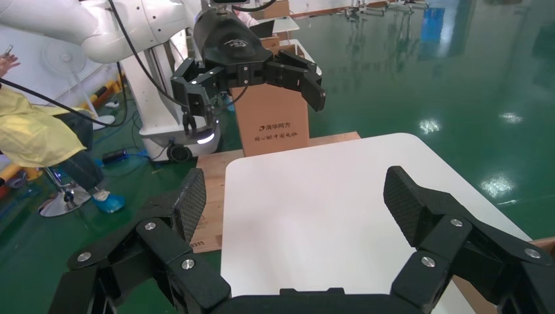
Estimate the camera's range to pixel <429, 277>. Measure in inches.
2.9 in.

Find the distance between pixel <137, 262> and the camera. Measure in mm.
94 mm.

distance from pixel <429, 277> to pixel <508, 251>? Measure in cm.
3.4 cm.

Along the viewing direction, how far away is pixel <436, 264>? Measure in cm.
7.9 cm.

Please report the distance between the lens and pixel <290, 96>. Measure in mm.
1393 mm.

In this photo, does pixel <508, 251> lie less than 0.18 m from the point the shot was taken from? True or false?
True.

